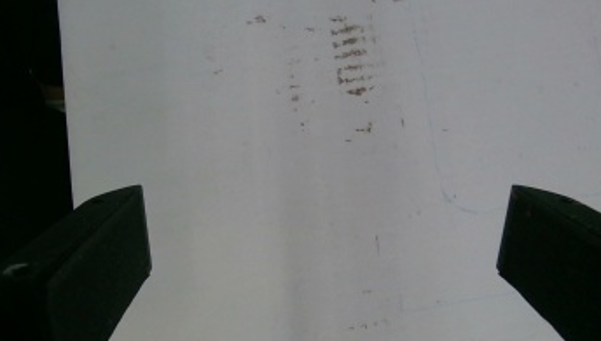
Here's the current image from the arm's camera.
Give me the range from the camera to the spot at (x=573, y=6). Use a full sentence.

The spot at (x=573, y=6) appears at a camera distance of 37.0 centimeters.

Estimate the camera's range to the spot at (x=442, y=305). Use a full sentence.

By my estimate, the spot at (x=442, y=305) is 32.2 centimeters from the camera.

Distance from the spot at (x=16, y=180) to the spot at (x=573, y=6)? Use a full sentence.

From the spot at (x=573, y=6) to the spot at (x=16, y=180) it is 59.5 centimeters.

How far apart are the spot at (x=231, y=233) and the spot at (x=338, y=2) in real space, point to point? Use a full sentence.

The segment joining the spot at (x=231, y=233) and the spot at (x=338, y=2) has a length of 22.0 centimeters.

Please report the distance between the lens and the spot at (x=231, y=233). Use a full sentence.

The z-distance from the camera to the spot at (x=231, y=233) is 30.6 centimeters.

